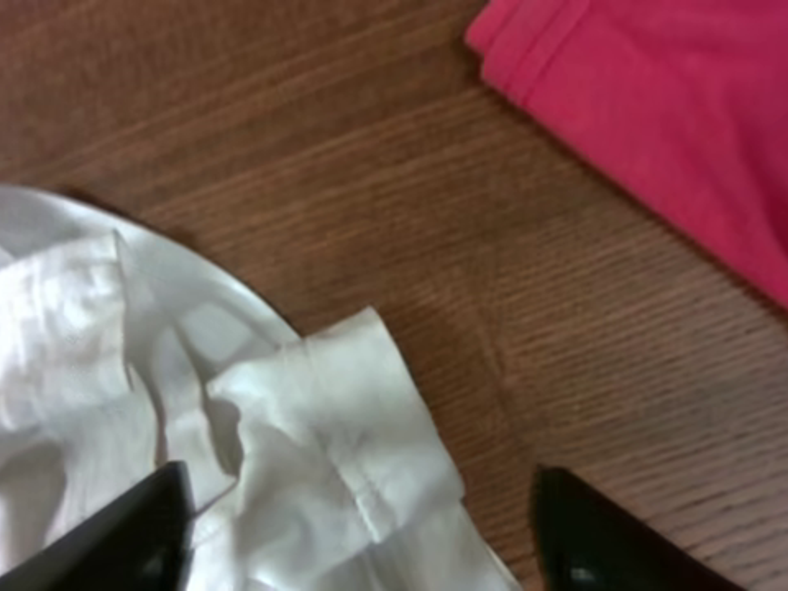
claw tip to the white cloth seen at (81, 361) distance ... 3 in.
